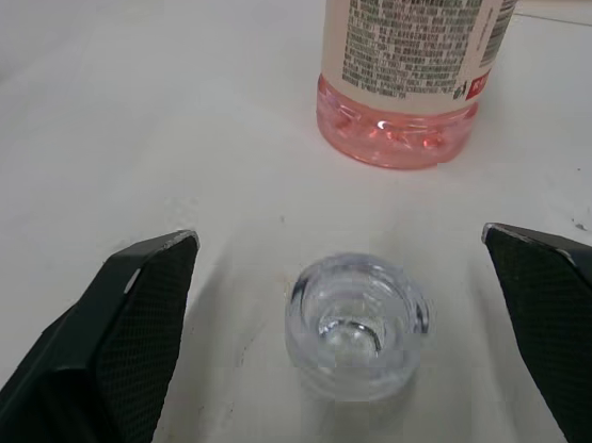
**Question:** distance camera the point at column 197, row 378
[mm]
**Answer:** Approximately 100 millimetres.

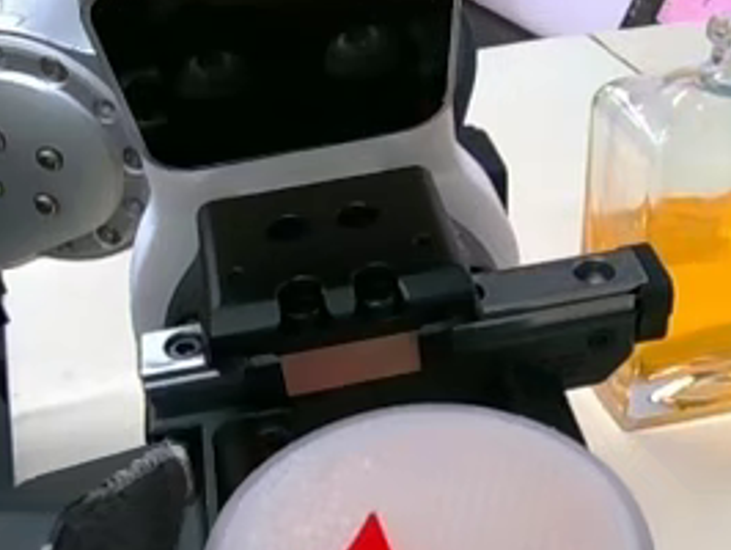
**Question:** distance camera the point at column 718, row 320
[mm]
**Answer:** Approximately 387 millimetres.

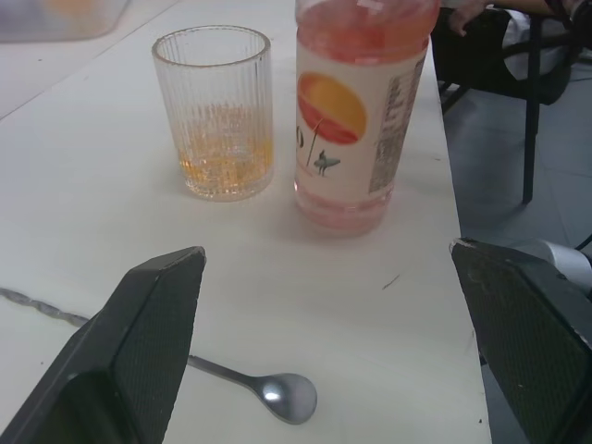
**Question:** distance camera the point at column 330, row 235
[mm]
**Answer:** Approximately 241 millimetres.

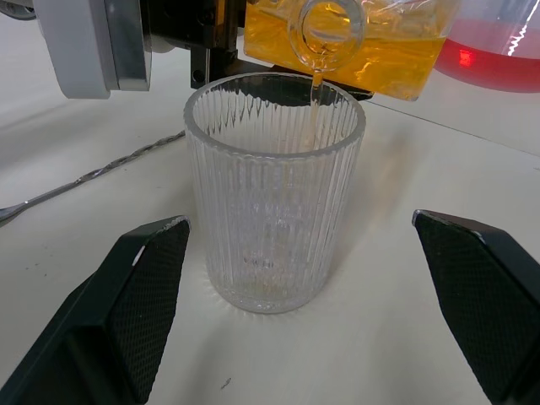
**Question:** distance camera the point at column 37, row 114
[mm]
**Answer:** Approximately 296 millimetres.

